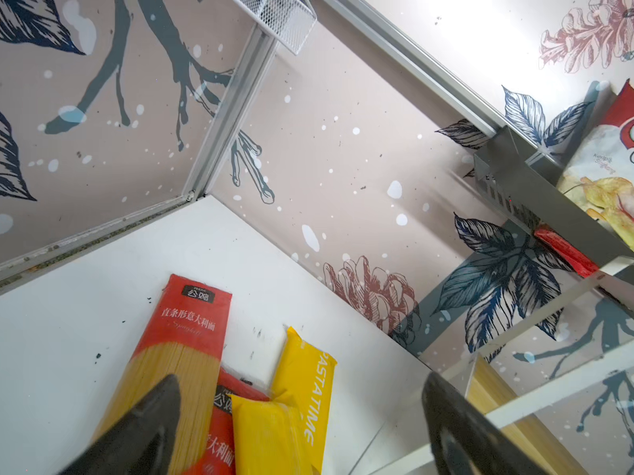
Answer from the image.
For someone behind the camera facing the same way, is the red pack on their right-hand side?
no

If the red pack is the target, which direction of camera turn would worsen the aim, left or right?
right

